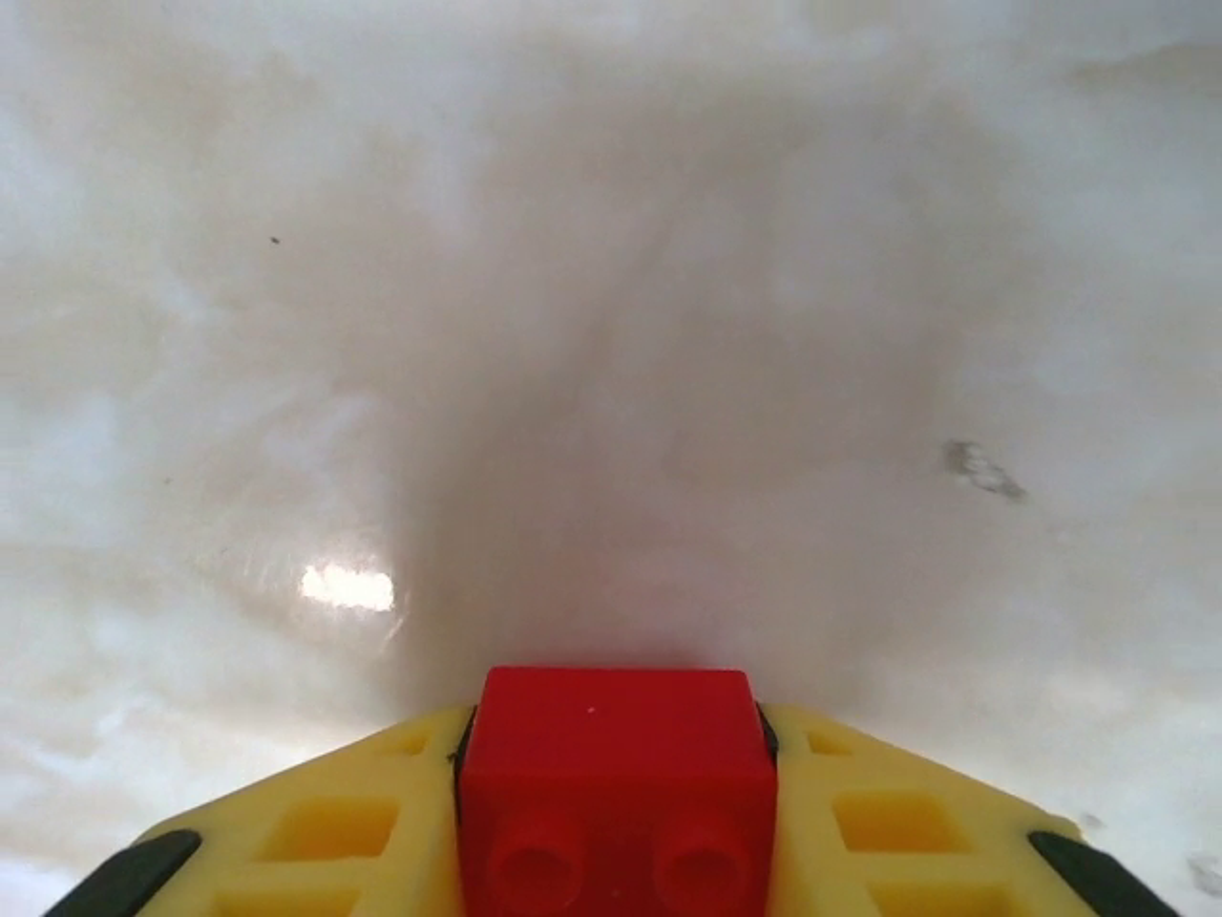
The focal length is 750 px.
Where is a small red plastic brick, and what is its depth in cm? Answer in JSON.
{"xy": [617, 788], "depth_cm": 7.2}
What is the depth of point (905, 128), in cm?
8.1
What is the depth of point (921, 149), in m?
0.081
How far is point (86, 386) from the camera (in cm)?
8.8
